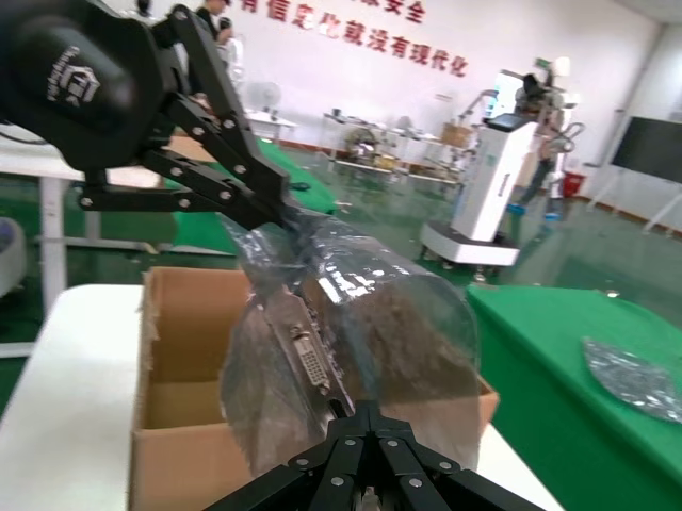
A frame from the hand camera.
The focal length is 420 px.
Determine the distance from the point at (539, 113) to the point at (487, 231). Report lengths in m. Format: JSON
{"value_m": 0.91}

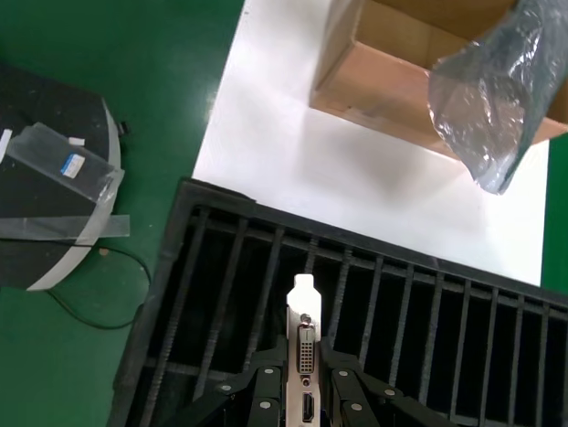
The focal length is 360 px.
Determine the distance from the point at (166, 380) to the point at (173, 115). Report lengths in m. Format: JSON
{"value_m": 1.01}

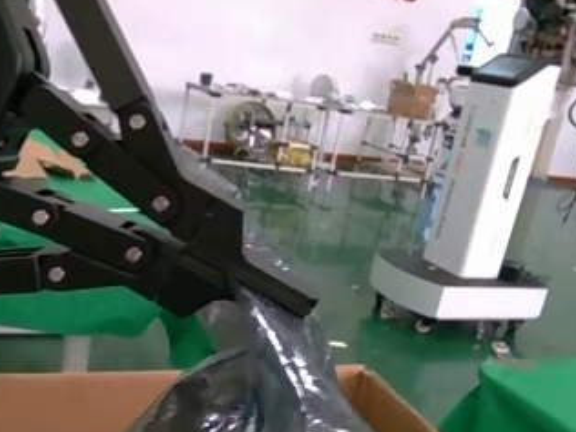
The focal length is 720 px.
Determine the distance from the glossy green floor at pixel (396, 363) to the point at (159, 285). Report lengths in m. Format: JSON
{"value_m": 2.76}

